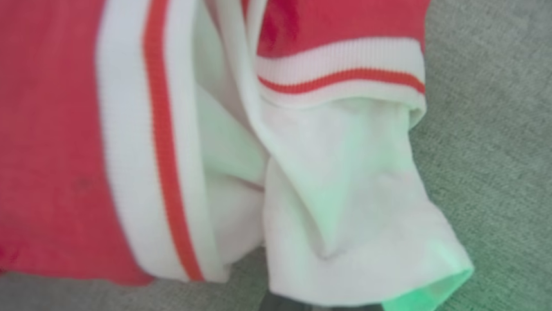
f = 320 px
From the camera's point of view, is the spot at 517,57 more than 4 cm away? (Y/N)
Y.
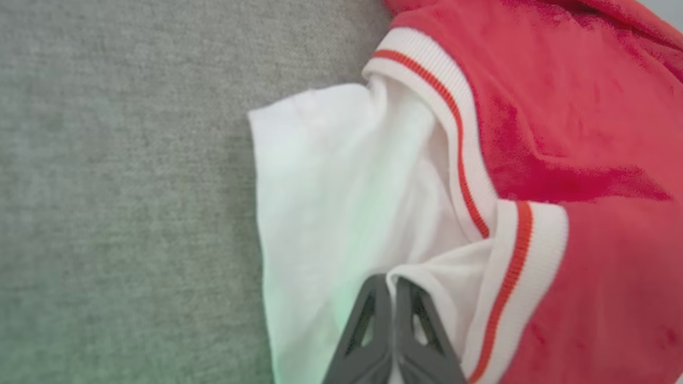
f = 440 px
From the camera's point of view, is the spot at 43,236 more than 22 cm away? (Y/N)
N.
